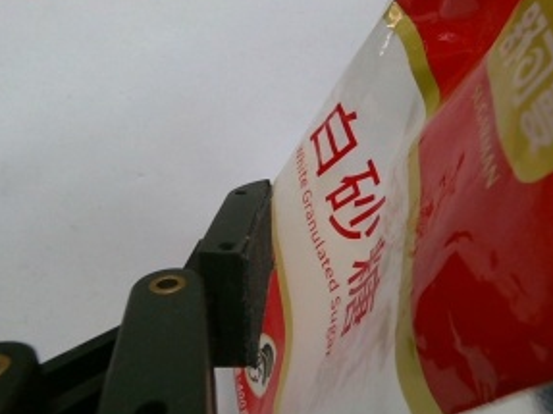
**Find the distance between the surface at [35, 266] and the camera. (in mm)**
roughly 193 mm

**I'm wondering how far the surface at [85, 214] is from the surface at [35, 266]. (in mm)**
roughly 32 mm

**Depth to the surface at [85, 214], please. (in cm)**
roughly 21.2 cm

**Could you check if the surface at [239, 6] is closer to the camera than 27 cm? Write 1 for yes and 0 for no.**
0

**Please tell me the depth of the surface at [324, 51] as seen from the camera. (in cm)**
roughly 33.7 cm

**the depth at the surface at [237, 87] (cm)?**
roughly 28.9 cm

